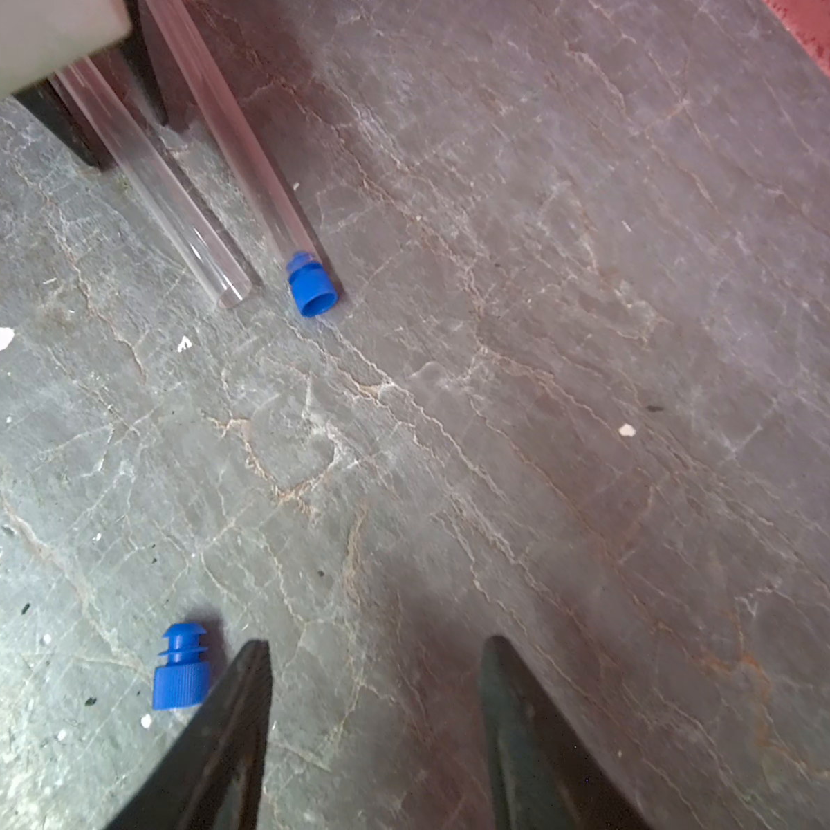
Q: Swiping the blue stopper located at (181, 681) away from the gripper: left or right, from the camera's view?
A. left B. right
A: A
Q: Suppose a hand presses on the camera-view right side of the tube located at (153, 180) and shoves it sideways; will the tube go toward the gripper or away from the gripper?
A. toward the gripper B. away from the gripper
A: B
